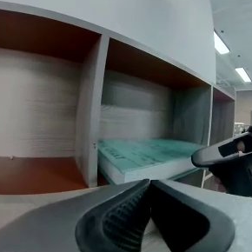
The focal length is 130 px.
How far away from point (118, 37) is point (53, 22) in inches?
3.42

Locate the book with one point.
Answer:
(145, 154)

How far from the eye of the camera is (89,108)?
17.0cm

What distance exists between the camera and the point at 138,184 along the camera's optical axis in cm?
9.9

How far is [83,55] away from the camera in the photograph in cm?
22.5

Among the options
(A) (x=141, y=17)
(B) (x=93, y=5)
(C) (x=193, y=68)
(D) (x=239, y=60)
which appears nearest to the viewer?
(B) (x=93, y=5)

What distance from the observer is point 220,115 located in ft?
1.596

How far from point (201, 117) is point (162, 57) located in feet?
0.723

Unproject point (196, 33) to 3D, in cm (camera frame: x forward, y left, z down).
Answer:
(45.7, -30.5, -42.2)

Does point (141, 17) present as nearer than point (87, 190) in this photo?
No

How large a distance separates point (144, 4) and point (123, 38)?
0.295 m

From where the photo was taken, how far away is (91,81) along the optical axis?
0.167m

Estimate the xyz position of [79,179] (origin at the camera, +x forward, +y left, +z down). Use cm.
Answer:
(18.7, 7.0, 7.9)

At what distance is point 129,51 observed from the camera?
193 mm

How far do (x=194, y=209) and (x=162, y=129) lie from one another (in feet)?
1.142

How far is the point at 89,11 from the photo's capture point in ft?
0.803

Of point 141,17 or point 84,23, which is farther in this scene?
point 141,17

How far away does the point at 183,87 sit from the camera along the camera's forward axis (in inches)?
14.39
